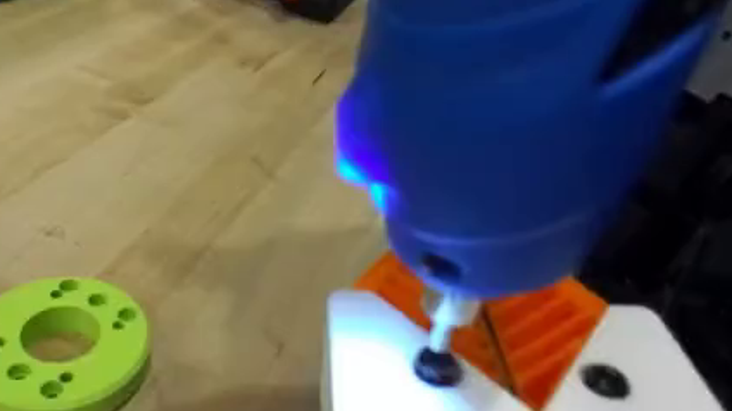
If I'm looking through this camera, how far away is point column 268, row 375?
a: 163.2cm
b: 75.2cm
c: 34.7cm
c
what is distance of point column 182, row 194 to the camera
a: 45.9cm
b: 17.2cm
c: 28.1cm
a
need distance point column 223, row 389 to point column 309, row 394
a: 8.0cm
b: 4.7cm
b
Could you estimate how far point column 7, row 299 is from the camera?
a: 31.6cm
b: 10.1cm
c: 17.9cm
a
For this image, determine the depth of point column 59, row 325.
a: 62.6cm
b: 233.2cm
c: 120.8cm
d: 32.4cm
d
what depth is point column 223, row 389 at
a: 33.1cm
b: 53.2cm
a
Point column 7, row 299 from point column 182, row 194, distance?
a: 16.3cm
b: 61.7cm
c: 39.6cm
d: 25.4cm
a
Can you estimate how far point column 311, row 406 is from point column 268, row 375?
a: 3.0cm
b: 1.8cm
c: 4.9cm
a
